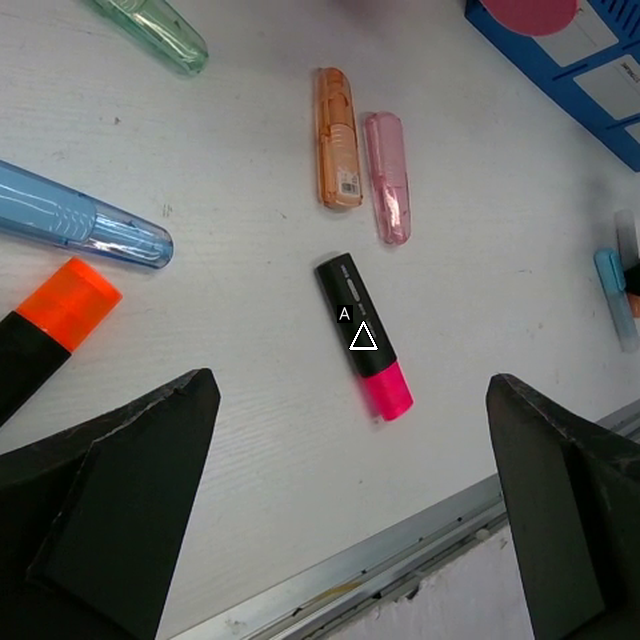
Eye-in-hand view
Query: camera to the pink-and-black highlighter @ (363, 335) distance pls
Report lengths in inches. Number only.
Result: 12.3
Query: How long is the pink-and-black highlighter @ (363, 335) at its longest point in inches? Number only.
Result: 4.1
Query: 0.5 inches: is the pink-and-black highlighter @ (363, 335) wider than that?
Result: Yes
